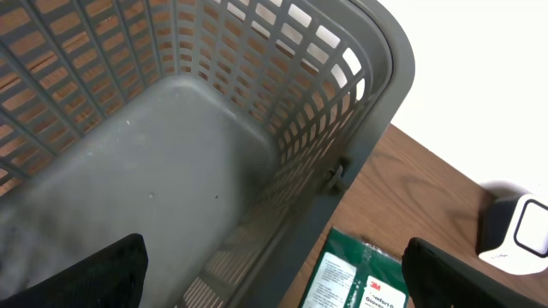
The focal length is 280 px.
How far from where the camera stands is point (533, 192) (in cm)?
51.9

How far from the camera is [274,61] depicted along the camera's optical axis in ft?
1.11

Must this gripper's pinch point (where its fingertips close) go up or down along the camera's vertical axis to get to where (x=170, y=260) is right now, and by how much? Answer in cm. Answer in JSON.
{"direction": "down", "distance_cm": 10.2}

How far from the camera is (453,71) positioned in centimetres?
43.6

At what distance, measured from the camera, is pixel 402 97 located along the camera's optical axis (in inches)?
8.15

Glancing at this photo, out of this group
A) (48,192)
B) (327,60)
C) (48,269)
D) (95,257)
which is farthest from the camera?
(48,192)

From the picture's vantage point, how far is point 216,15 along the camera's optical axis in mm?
333

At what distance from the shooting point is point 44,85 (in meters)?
0.27

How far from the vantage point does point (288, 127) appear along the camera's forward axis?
0.40 m

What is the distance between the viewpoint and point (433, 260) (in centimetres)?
7.8

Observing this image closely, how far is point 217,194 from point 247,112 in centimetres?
13.9

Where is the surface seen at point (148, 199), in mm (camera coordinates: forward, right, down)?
(374, -172, 61)

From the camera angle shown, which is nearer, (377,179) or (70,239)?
(70,239)

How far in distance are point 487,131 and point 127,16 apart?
1.873 ft

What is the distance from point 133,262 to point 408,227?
19.77 inches

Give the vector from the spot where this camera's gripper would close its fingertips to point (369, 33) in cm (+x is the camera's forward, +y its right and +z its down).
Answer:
(14.0, 8.0, -13.6)

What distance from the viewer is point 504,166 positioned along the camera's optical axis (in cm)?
51.1

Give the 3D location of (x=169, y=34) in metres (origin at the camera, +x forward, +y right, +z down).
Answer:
(0.373, -0.144, -0.162)

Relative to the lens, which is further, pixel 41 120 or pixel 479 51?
pixel 479 51

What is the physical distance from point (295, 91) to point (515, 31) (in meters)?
0.30

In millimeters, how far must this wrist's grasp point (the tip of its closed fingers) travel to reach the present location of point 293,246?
55

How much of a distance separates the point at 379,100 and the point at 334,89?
10.3 centimetres

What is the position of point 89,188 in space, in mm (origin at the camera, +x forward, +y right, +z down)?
(360, -244, 45)

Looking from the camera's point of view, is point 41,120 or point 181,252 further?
point 181,252

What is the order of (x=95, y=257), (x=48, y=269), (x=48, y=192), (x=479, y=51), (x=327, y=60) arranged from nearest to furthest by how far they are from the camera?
1. (x=95, y=257)
2. (x=327, y=60)
3. (x=48, y=269)
4. (x=48, y=192)
5. (x=479, y=51)

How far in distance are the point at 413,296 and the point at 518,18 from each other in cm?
42.7

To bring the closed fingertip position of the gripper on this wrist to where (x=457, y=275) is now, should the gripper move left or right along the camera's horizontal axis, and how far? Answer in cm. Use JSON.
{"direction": "right", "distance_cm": 4.6}
